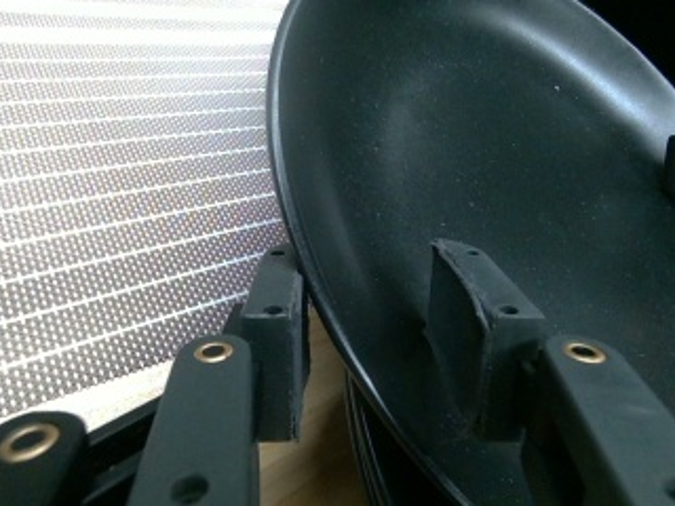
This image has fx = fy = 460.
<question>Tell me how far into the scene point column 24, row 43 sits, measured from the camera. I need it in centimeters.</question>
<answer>18.2 centimeters</answer>
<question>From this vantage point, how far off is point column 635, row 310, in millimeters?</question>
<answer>170 millimeters</answer>
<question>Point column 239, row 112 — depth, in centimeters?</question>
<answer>20.2 centimeters</answer>
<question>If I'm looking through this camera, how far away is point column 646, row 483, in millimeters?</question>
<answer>48 millimeters</answer>
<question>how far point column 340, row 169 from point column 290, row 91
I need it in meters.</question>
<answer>0.022 meters</answer>
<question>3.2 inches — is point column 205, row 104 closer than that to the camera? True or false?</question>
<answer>False</answer>
